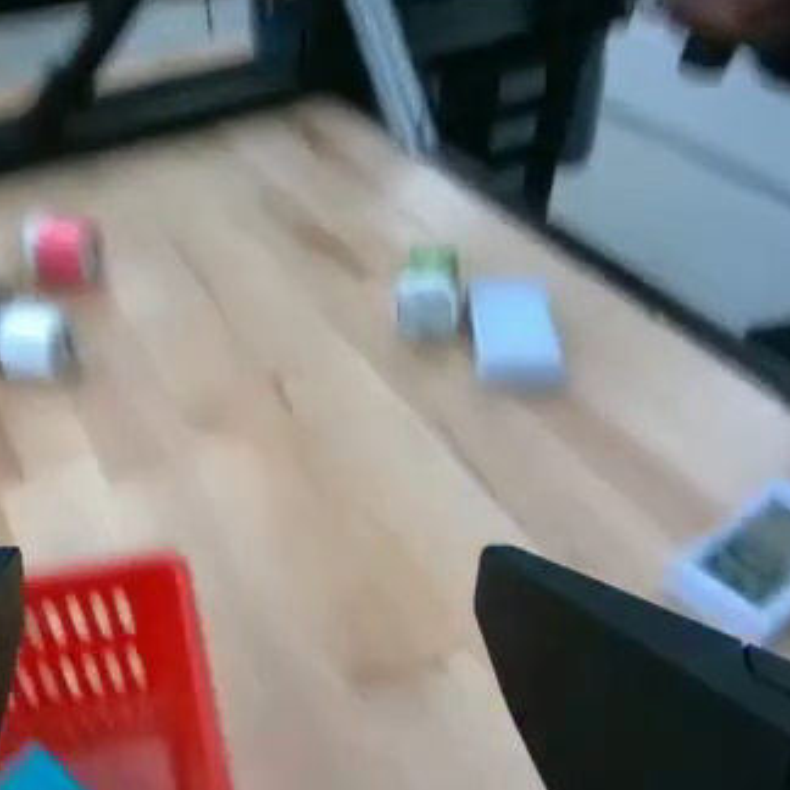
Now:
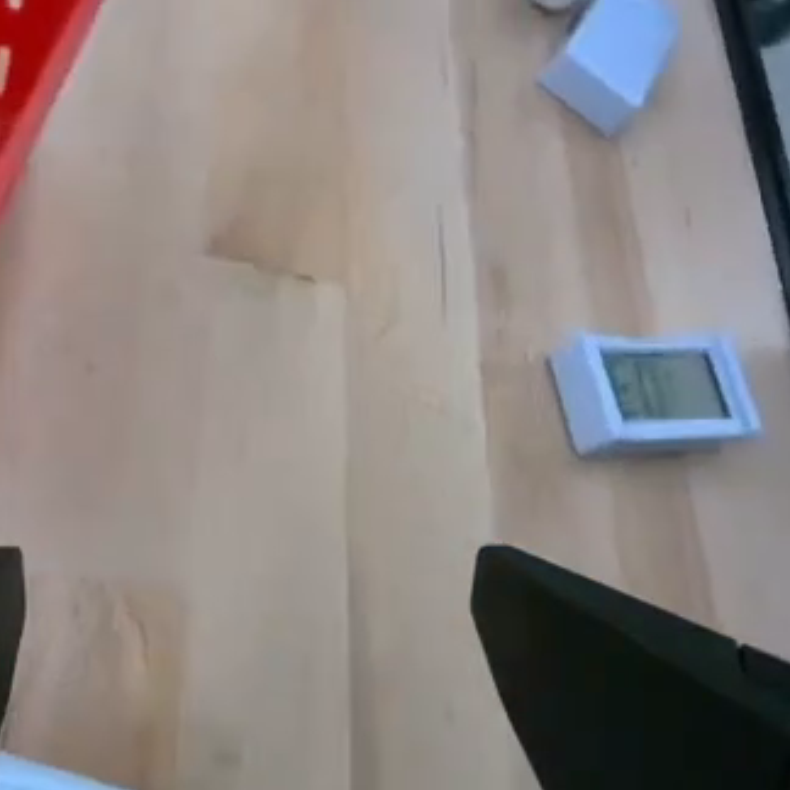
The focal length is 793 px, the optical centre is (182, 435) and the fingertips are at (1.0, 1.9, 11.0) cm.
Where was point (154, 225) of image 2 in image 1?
[305, 698]
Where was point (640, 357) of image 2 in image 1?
[728, 542]
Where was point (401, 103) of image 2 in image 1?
[401, 472]
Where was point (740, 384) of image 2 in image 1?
out of view
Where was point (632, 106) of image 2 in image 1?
[557, 358]
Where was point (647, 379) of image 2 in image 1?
[747, 556]
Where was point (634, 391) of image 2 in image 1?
[747, 574]
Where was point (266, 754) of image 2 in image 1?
out of view
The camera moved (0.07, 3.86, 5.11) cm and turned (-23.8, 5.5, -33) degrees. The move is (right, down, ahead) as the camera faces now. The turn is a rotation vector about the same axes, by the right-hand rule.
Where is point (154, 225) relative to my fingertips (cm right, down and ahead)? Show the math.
In image 1: (305, 698)
Lens distortion: small
With the camera's turn undone = (305, 698) rotated by (23.8, -5.5, 33) degrees = (163, 378)
Parallax in y = 378 − 225 = 153 px
Pixels from centre = 378 − 435 = -57 px
Depth = (focal length × move down − pixels from centre × move ahead) / parallax = (793 × 3.86 − (-57) × 5.11) / 153 = (3060.98 − (-291.27)) / 153 = 3352.25 / 153 = 21.9 cm
Right of the camera = (x − centre x) × depth / focal length = (154 − 182) × 21.9 / 793 = -0.8 cm
Down from the camera = (y − centre y) × depth / focal length = (225 − 435) × 21.9 / 793 = -5.8 cm
From the fingertips = (right, down, depth) − fingertips = (-0.8, -5.8, 21.9) − (1.0, 1.9, 11.0) = (-1.8, -7.7, 10.9) cm
Between the fingers? no
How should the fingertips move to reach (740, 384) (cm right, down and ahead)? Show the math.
In image 1: out of view, so can't triangulate
Depth by eye ≈ 24.5 cm
Right of the camera ≈ 17.5 cm
Down from the camera ≈ -1.6 cm
From the fingertips = (right, down, depth) − fingertips = (17.5, -1.6, 24.5) − (1.0, 1.9, 11.0) = (16.5, -3.5, 13.5) cm
Between the fingers? no
